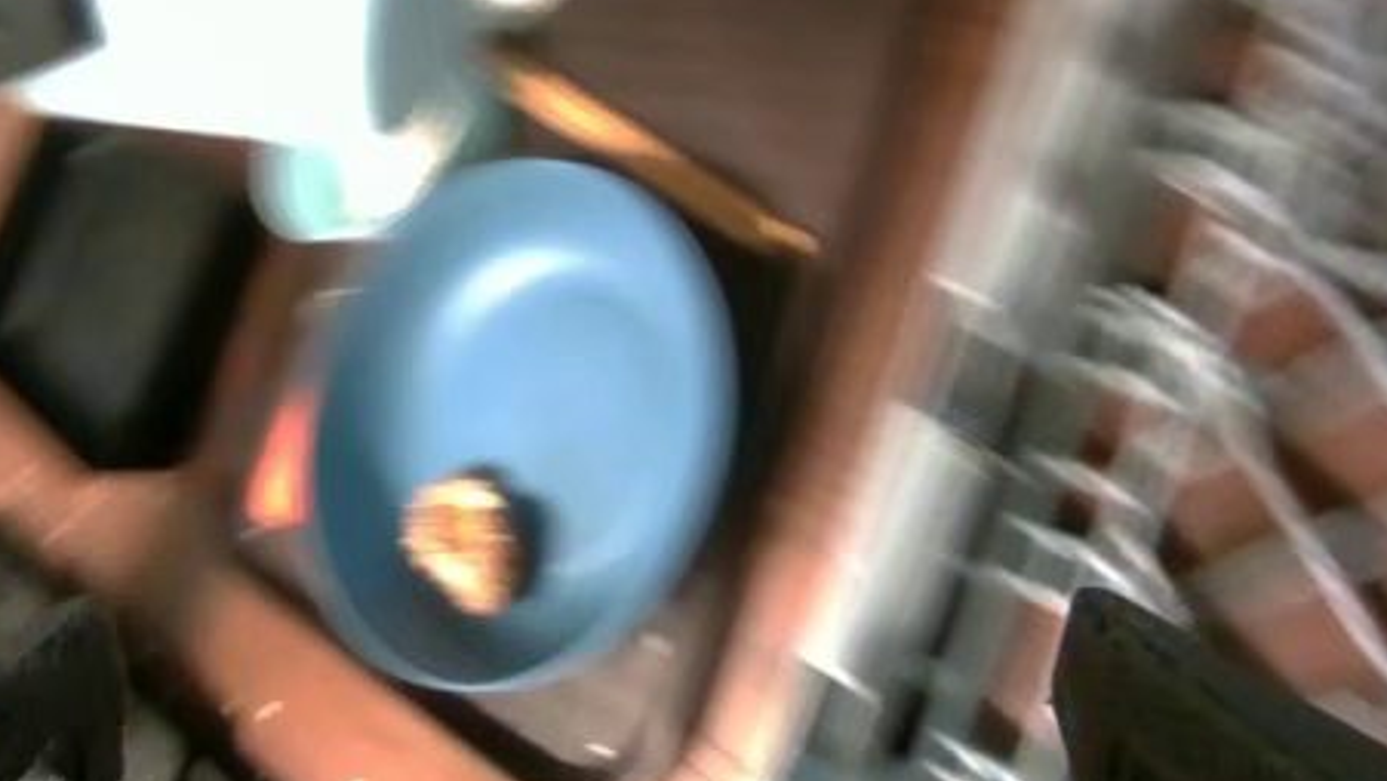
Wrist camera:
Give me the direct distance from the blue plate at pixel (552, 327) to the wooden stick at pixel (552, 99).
11.3 centimetres
